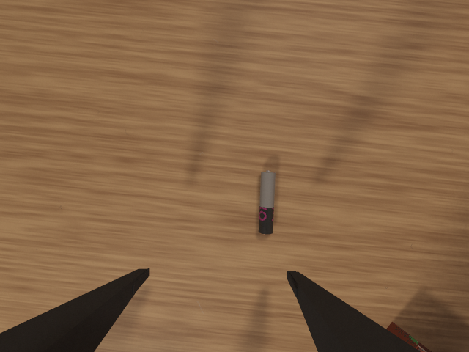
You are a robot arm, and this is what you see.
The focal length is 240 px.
The distance between the camera and the battery @ x=267, y=202 comes out to 17 cm.
Taken left-right from the claw, the battery @ x=267, y=202 is located 3 cm right.
From the look of it, pixel x=245, y=323 is 18 cm from the camera.
With the gripper as reference, pixel x=245, y=323 sits to the right.
Along the camera's viewing axis, pixel x=170, y=40 is 17 cm out.
Measured from the fingertips, pixel x=7, y=270 is 17 cm away.
The end effector points straight at pixel x=170, y=40 after shifting 4 cm left and 16 cm up.
